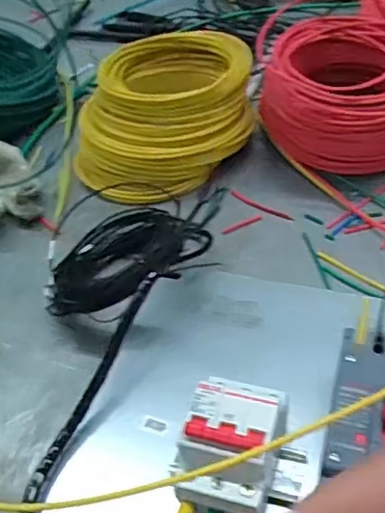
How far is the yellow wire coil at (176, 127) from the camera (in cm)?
64.1
